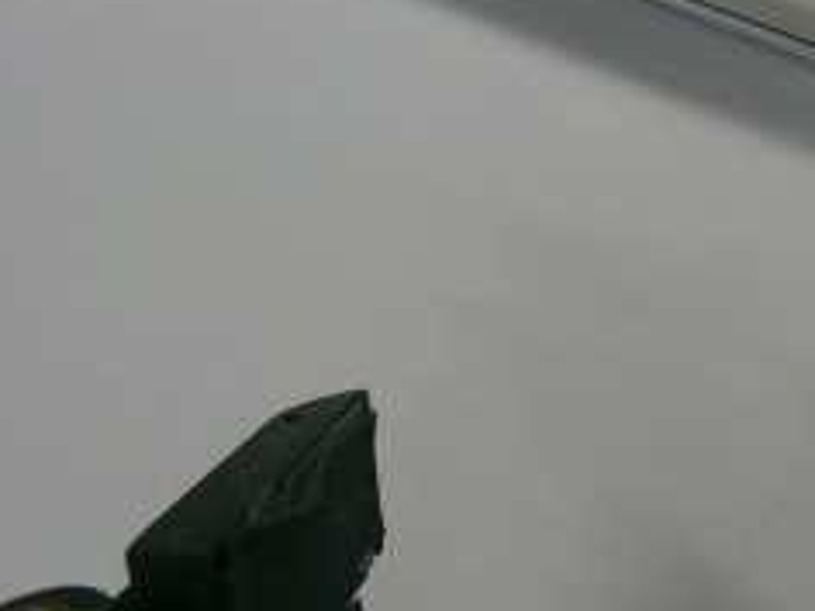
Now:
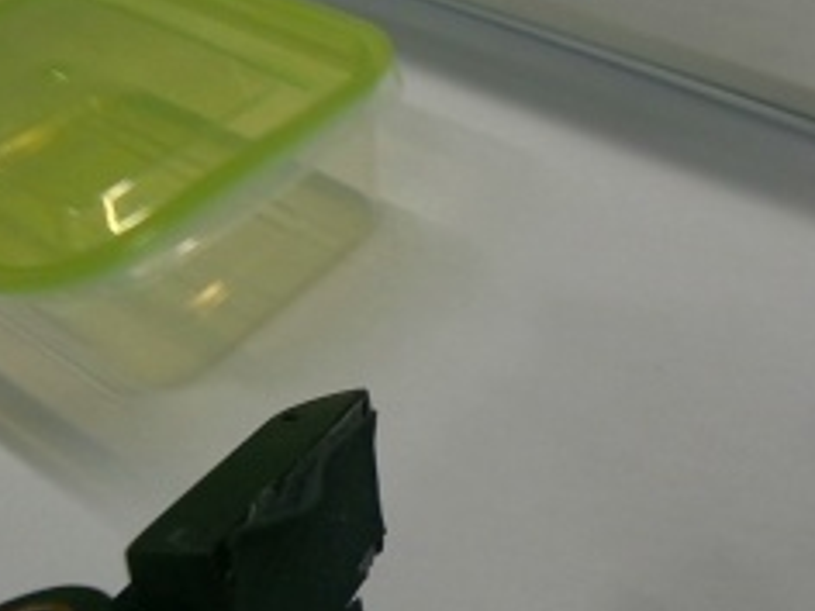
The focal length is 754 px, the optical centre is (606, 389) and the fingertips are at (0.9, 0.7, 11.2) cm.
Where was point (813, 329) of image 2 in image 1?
[804, 270]
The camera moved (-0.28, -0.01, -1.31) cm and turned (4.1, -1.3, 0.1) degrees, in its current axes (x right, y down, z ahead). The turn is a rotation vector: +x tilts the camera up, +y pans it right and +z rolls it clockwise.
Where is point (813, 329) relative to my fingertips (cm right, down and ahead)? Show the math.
Same point in image 1: (804, 270)
Lens distortion: small
Corrected for the turn = (804, 270) rotated by (-4.1, 1.3, -0.1) degrees = (820, 324)
Parallax in x = 820 - 813 = 7 px, too small to triangulate
Estimated depth ≈ 19.7 cm
Right of the camera = (x - centre x) * depth / focal length = (813 - 606) * 19.7 / 754 = 5.4 cm
Down from the camera = (y - centre y) * depth / focal length = (329 - 389) * 19.7 / 754 = -1.6 cm
Offset = (right, down, depth) - fingertips = (5.4, -1.6, 19.7) - (0.9, 0.7, 11.2) = (4.5, -2.3, 8.5) cm
Between the fingers? no
